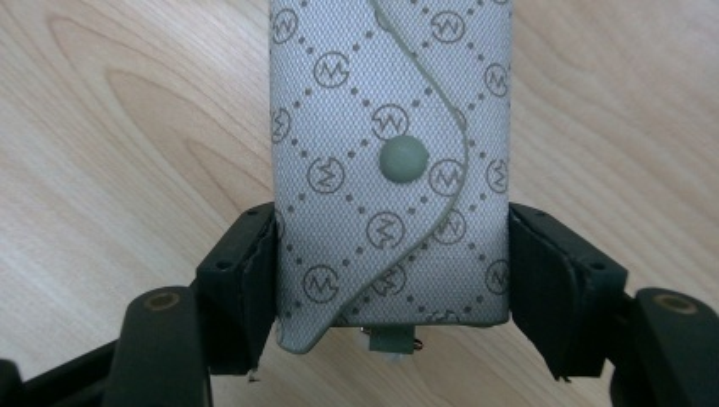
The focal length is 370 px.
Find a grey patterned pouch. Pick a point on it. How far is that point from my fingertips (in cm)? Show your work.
Where the fingertips would meet: pixel (387, 231), depth ≈ 11.2 cm
Grey patterned pouch: pixel (390, 68), depth ≈ 7.2 cm
Ahead = object depth − fingertip depth = 7.2 − 11.2 = -4.0 cm
Right of the fingertips ≈ -0.3 cm
Down from the fingertips ≈ -3.5 cm
Straight-line distance = √(ahead² + right² + down²) = √((-4.0)² + (-0.3)² + (-3.5)²) = 5.3 cm
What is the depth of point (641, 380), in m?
0.058
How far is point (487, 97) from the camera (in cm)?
7.6
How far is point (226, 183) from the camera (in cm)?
14.1
